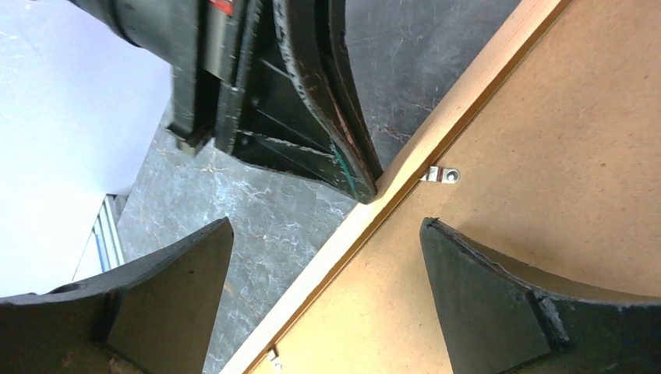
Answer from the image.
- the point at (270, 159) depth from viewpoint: 17.7 cm
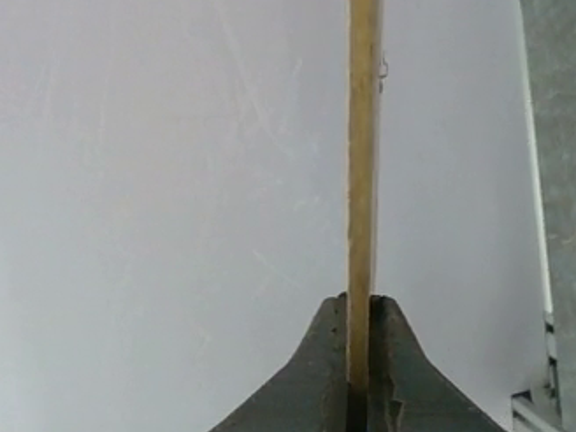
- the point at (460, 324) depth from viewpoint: 65.6 cm
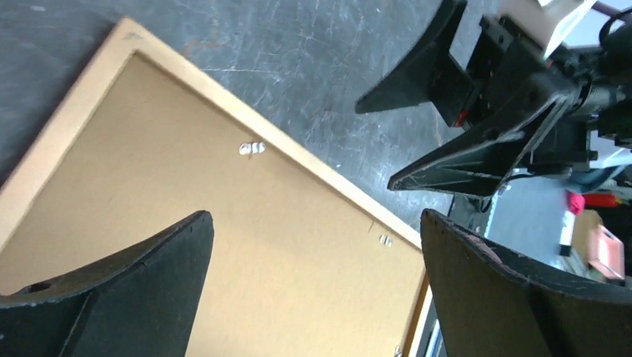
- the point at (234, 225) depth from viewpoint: 28.5 cm
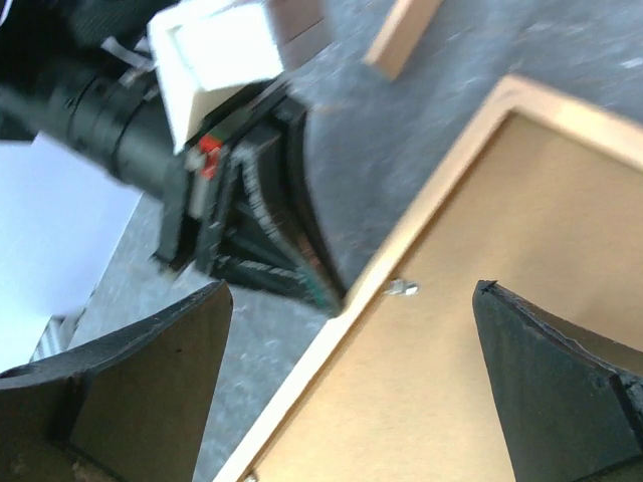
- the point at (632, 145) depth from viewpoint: 17.3 cm
